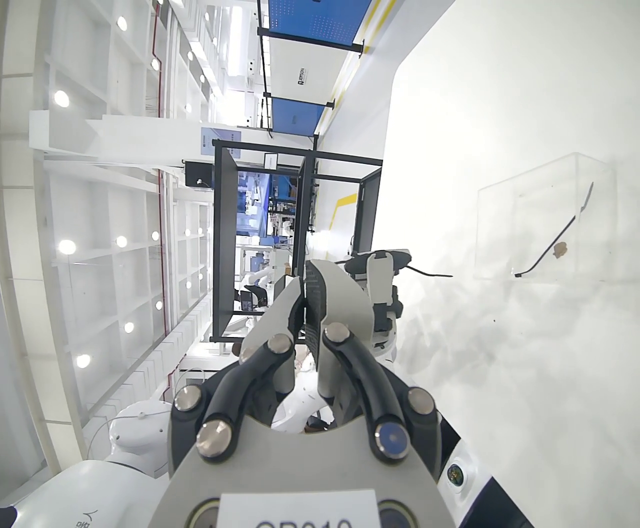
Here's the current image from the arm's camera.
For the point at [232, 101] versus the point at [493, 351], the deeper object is the point at [232, 101].
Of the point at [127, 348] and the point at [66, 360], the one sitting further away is the point at [127, 348].
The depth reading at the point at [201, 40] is 3.87 m.
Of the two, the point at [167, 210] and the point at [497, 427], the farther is the point at [167, 210].
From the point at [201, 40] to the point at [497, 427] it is 5.83 m.
